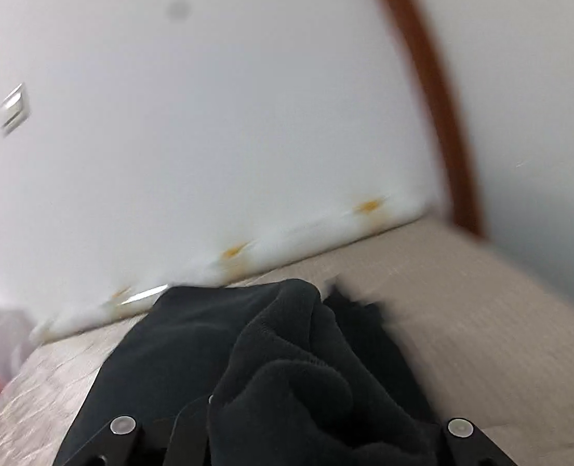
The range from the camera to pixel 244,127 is 54 cm.
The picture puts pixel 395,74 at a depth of 52 cm.
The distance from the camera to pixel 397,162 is 57 cm.
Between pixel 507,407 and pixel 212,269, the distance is 50 cm.
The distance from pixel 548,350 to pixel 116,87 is 72 cm.
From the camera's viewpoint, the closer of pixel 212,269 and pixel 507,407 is pixel 507,407.
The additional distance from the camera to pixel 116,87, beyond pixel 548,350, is 31 cm.
